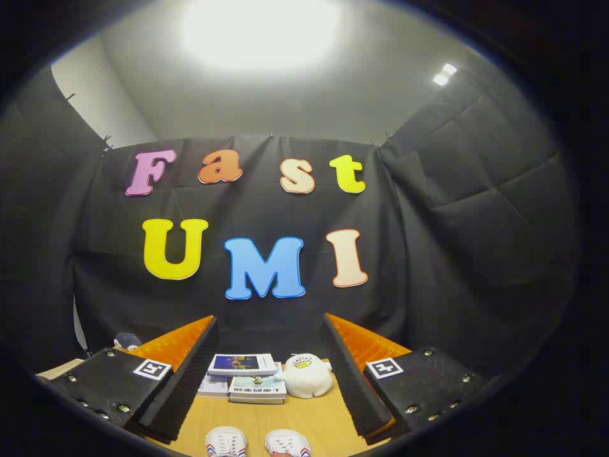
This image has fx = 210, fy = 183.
(1) In the actual world, the surface at [172, 195] is how far from the white plush duck at [306, 374] (centimetres)? If something is missing from the image, reply 'null'.
Solution: 112.8 cm
(2) What is the distance between the surface at [231, 131] and the surface at [245, 229], measured point to point (centimetres)?
Solution: 238.8 cm
(3) Camera-to-surface at [333, 259] range (centimetres)?
Solution: 100.3 cm
